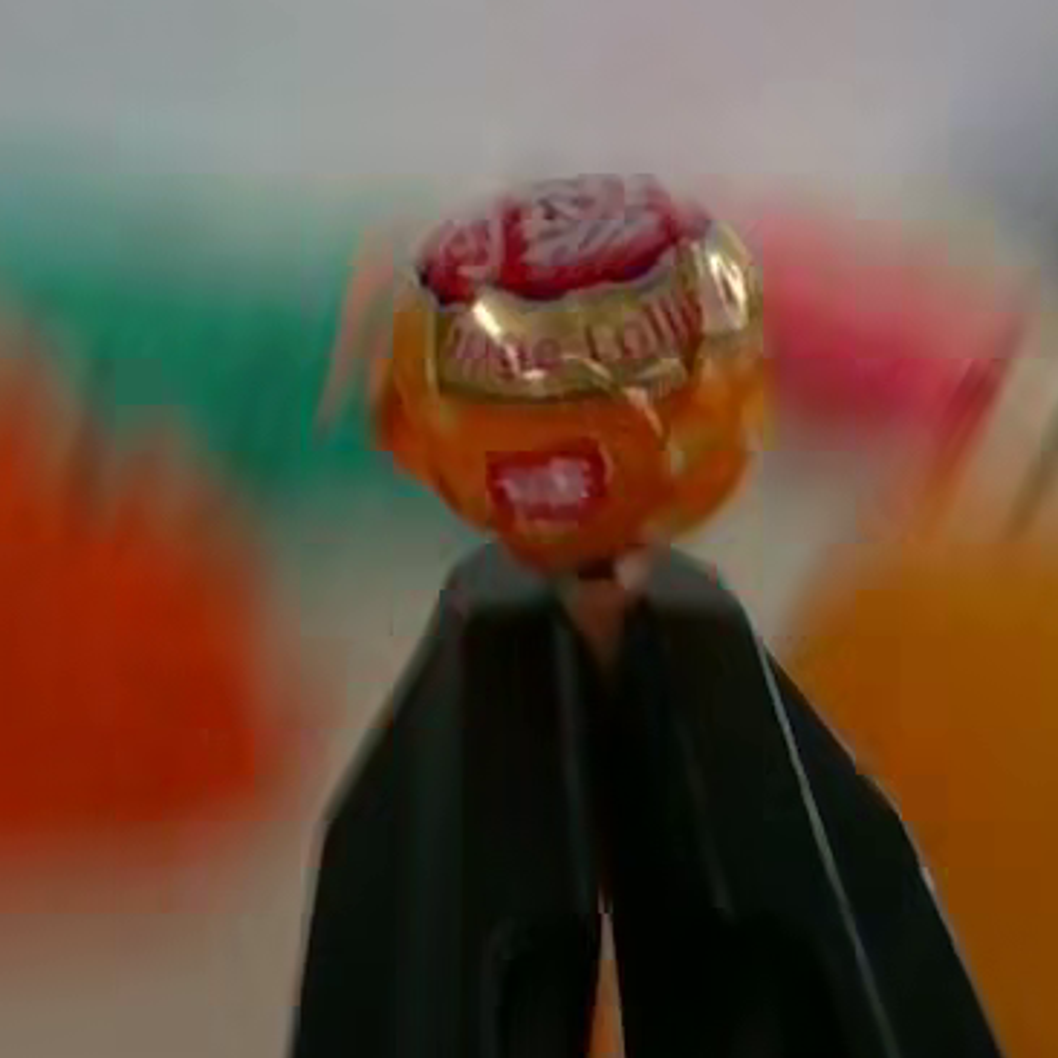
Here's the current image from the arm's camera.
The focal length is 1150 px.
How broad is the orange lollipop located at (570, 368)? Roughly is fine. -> 3 cm.
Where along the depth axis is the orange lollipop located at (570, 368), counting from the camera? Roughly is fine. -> 7 cm.
